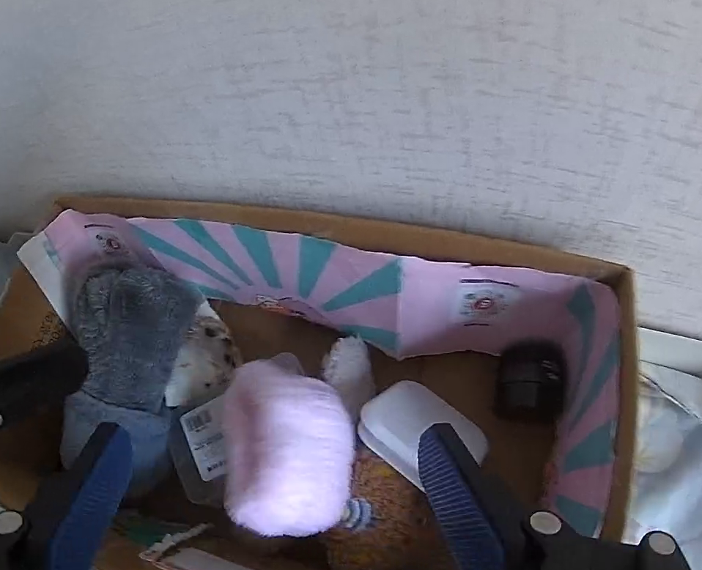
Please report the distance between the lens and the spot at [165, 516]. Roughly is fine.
8 in.

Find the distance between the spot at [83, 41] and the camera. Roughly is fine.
5 in.

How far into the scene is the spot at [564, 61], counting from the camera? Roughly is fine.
4 in.

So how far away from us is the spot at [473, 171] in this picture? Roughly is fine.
6 in.

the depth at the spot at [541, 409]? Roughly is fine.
8 in.

